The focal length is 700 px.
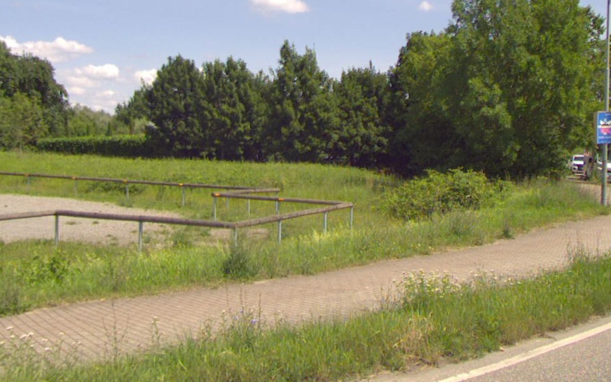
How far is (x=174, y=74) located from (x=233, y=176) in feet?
121

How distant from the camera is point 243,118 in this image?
64.9 m

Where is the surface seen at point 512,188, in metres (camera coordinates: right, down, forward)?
(7.46, -0.12, 25.79)

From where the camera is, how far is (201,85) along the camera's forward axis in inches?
2390

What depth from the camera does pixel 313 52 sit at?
56.4m

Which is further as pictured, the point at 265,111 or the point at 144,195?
the point at 265,111

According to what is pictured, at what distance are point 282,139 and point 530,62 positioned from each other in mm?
28206

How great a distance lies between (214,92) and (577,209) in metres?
45.7

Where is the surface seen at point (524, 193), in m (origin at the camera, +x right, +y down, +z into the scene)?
(6.79, 0.08, 22.20)

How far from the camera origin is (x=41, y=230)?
19.4 m

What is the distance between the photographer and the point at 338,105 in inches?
2282

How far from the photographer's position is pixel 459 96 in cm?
3113

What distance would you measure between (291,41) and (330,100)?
19.1ft

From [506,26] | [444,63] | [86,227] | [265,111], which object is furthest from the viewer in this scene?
[265,111]

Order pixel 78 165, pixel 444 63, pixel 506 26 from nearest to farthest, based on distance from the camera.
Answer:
pixel 506 26 < pixel 444 63 < pixel 78 165

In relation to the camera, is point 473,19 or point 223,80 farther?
point 223,80

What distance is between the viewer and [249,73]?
6136 cm

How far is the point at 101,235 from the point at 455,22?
20074 mm

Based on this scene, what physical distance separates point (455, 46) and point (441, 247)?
19.4 metres

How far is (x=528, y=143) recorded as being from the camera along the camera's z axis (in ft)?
100

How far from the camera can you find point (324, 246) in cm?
1193

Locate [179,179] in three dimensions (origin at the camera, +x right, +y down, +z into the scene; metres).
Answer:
(-6.34, -0.52, 34.33)

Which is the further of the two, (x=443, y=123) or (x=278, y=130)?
(x=278, y=130)
